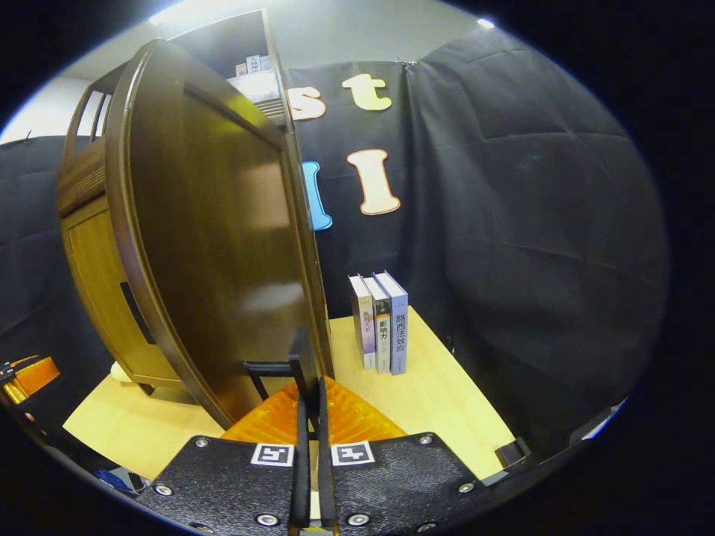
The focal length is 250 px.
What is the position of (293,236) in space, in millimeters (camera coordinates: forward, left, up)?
(285, 78, 45)

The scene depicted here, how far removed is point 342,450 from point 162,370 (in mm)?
553

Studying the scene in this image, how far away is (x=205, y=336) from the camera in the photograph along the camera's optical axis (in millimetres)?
105

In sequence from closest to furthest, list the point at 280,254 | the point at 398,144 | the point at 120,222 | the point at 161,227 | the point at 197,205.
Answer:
the point at 120,222, the point at 161,227, the point at 197,205, the point at 280,254, the point at 398,144

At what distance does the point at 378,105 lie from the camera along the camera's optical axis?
2.727 feet

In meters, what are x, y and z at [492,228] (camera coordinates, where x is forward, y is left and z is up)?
(0.648, -0.426, 0.136)

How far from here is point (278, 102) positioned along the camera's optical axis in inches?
9.94

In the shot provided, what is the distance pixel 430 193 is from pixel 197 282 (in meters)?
0.98

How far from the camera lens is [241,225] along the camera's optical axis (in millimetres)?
157

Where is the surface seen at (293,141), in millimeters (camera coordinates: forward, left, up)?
(282, 81, 203)

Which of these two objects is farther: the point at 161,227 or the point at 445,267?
the point at 445,267

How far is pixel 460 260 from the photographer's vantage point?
80.3 centimetres

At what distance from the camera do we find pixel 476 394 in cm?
42.6

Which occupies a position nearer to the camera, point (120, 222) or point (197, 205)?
point (120, 222)

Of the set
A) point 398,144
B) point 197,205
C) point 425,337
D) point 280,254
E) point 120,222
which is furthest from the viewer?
point 398,144

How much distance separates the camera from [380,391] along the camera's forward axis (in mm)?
493

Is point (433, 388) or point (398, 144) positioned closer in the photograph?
point (433, 388)

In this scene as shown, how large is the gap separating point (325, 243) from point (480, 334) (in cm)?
71.9

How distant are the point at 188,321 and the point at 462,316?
93.0 cm

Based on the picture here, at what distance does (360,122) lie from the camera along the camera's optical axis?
839 mm

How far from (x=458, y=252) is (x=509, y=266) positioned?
22.9 cm

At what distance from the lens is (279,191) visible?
0.812 feet

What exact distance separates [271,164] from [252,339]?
203 mm
